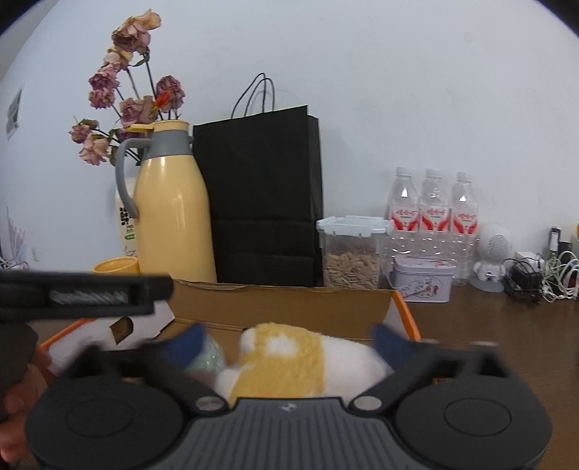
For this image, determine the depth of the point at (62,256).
The point at (62,256) sits about 91.6 centimetres away.
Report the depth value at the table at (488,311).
It's roughly 35.9 centimetres from the lens.
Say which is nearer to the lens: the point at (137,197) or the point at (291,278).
The point at (137,197) is closest.
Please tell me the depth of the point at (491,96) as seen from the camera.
Looks like 37.5 centimetres.
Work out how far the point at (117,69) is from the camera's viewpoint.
About 35.2 centimetres.
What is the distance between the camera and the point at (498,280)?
I'd estimate 44.0 centimetres.
